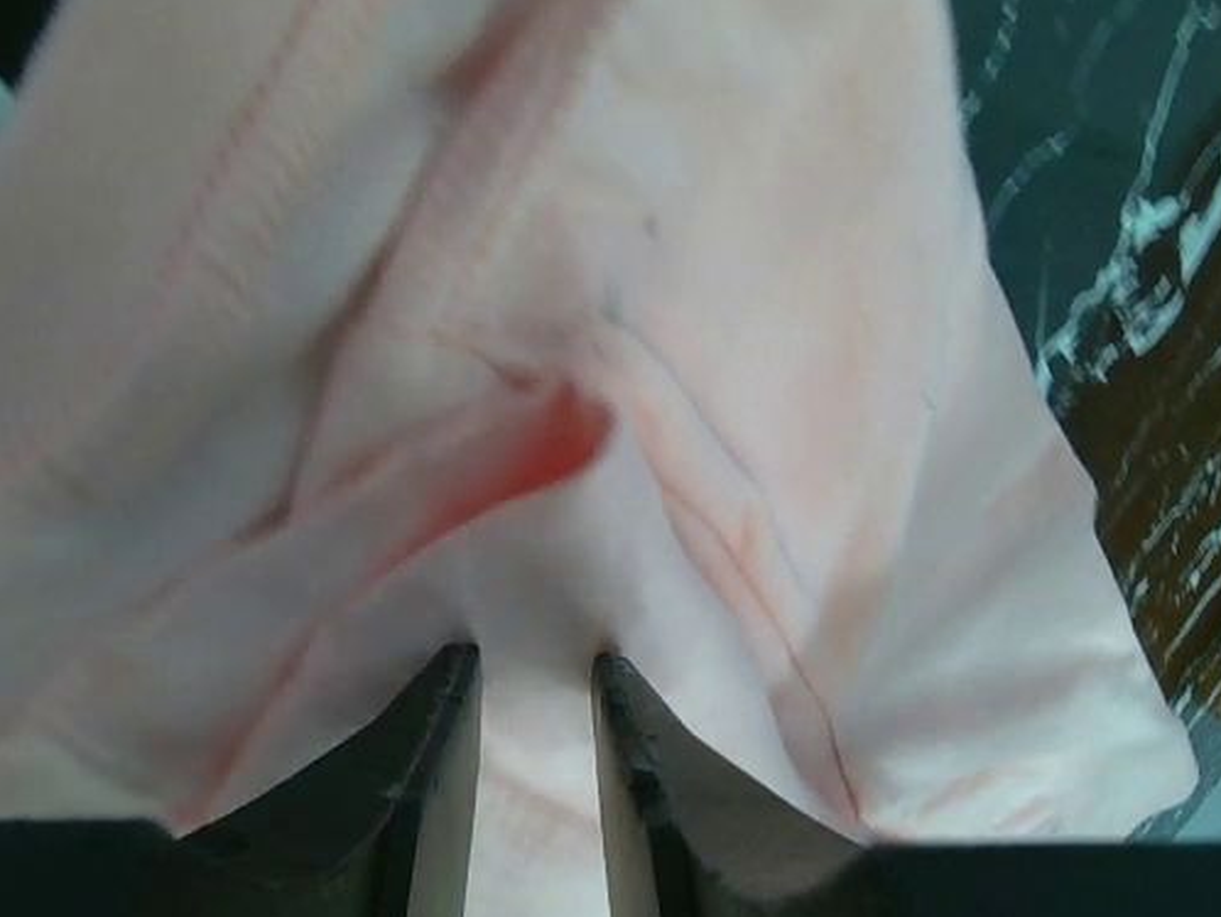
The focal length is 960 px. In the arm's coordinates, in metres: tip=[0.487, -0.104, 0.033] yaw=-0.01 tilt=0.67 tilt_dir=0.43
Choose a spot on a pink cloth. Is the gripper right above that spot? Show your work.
Pink cloth: pixel (383, 305)
Where the gripper would land: (523, 660)
Gap right in the image ≈ -0.015 m
Gap up in the image ≈ 0.059 m
Image right, in the arm's axes = (cos(yaw), sin(yaw)) = (cos(-0.01), sin(-0.01)) = (1.000, -0.010)
Image up, in the arm's axes = (-sin(yaw), cos(yaw)) = (0.010, 1.000)
Move = gap right · image right + gap up · image up = -0.015 · (1.000, -0.010) + 0.059 · (0.010, 1.000) = (-0.014, 0.059) m
New position = tip + move = (0.487, -0.104) + (-0.014, 0.059) = (0.473, -0.045) m
Length of the move = √((-0.014)² + 0.059²) = 0.061 m
Lined up (within 0.02 m)? 0.061 ≥ 0.02, so no
